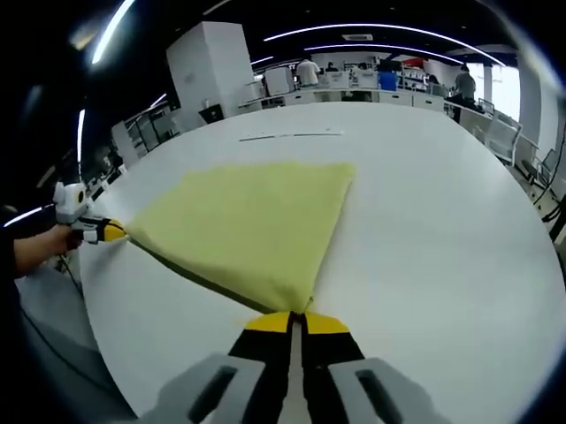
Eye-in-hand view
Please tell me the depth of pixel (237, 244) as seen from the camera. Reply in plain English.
The depth is 6.8 inches.

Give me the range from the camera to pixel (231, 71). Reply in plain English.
Approximately 82.2 inches.

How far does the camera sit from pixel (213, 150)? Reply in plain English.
19.7 inches.

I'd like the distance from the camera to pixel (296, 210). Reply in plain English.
Depth: 7.6 inches.

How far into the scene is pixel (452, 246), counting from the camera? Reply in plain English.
It's roughly 5.0 inches from the lens.

